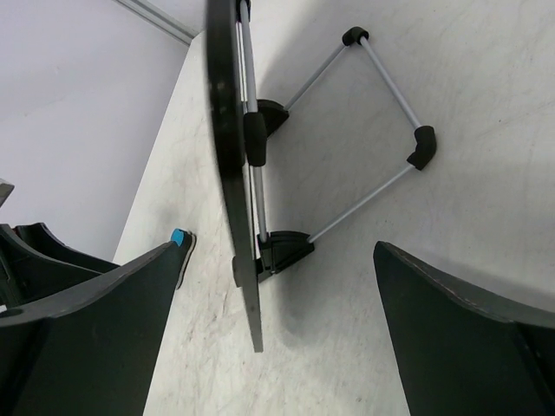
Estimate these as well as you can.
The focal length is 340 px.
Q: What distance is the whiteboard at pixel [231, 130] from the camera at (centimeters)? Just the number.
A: 6.0
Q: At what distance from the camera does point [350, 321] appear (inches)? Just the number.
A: 8.0
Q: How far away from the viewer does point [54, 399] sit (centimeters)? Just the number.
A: 7.1
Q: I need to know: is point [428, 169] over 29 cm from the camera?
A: Nope.
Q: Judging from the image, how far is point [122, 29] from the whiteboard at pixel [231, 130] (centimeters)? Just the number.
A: 84.1
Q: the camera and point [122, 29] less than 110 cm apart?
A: Yep.
